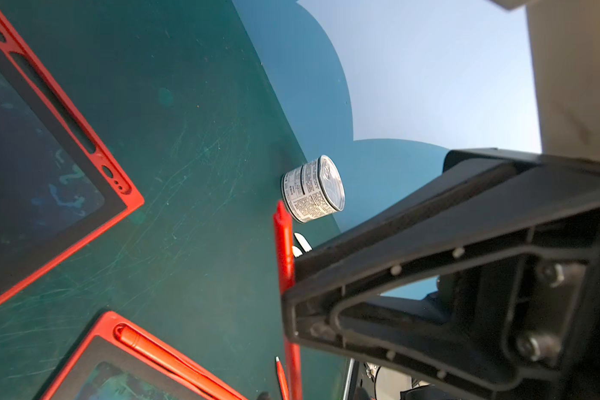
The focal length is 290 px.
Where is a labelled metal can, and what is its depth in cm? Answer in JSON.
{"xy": [311, 183], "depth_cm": 35.8}
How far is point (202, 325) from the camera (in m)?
0.227
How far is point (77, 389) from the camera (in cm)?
15.0
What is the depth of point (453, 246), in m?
0.071
